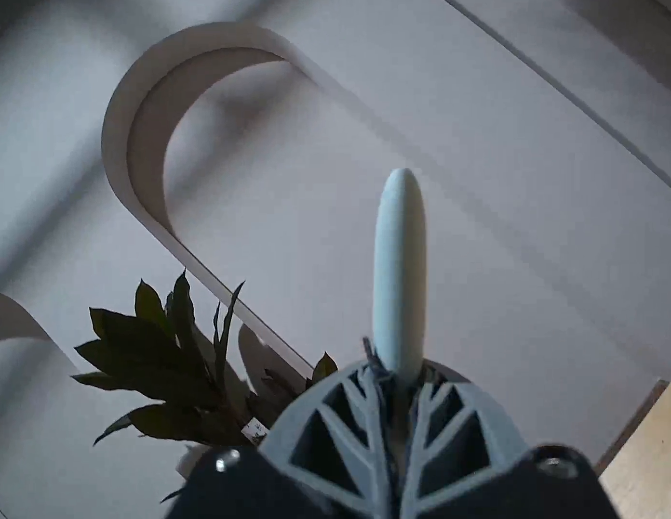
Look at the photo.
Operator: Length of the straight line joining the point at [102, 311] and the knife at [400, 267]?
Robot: The real-world distance between the point at [102, 311] and the knife at [400, 267] is approximately 1.27 metres.
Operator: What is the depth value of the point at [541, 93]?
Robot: From the lens, the point at [541, 93] is about 1.51 metres away.
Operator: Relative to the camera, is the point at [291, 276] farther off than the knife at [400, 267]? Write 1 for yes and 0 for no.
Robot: 1
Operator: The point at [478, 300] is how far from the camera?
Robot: The camera is separated from the point at [478, 300] by 1.65 metres.
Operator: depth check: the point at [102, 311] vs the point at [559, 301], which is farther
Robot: Out of the point at [102, 311] and the point at [559, 301], the one further from the camera is the point at [559, 301].
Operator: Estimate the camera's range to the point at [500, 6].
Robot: The camera is separated from the point at [500, 6] by 1.76 metres.
